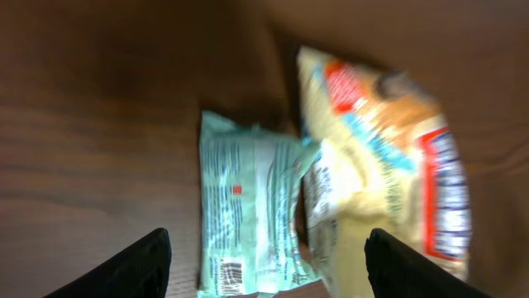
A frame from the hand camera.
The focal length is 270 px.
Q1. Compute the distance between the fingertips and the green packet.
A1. 72 mm.

